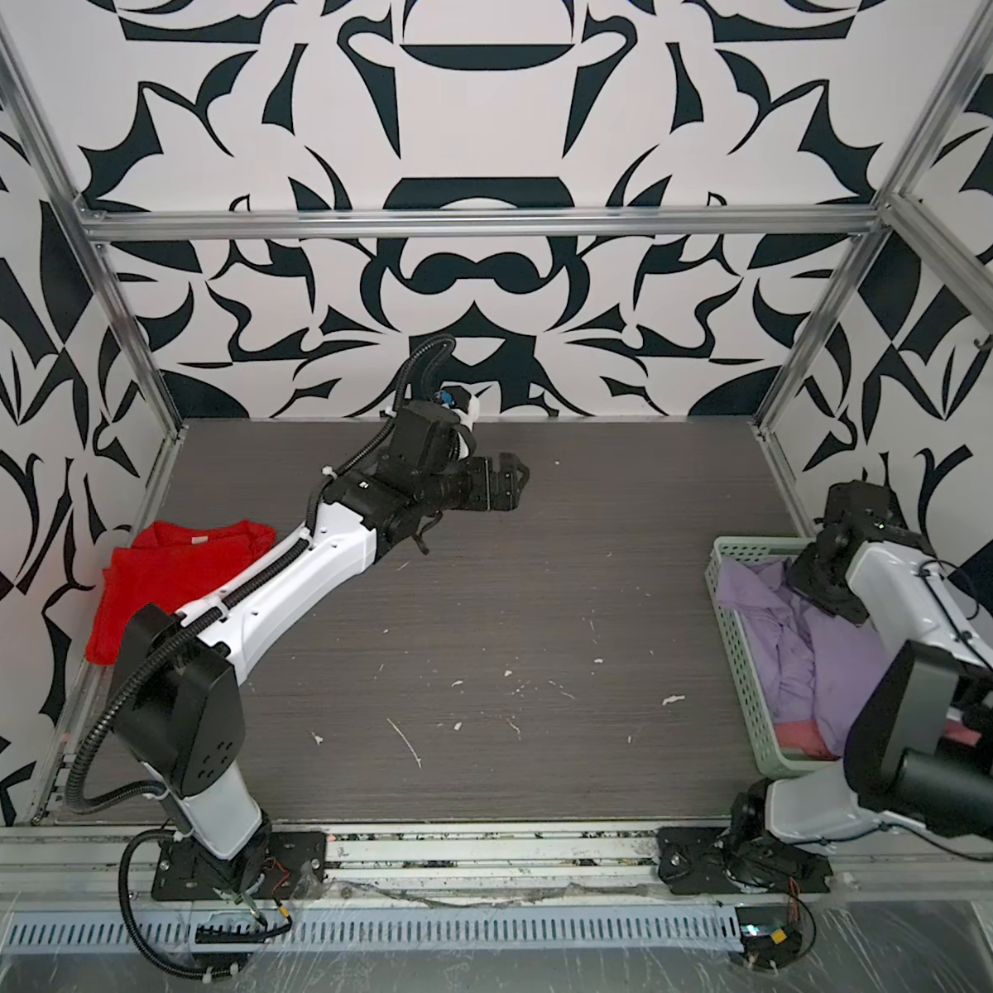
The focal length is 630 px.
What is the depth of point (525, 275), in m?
1.047
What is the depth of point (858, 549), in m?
0.626
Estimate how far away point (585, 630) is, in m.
0.958
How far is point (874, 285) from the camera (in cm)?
100.2
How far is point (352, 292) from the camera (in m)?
1.070
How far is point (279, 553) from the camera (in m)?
0.525
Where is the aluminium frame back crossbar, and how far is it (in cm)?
(102, 228), 95.3 cm
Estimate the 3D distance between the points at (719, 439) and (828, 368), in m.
0.222
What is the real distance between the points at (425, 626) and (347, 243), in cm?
61.9
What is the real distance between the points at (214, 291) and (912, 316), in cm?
108.2
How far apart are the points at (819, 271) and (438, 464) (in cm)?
79.1
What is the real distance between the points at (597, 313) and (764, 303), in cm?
28.7
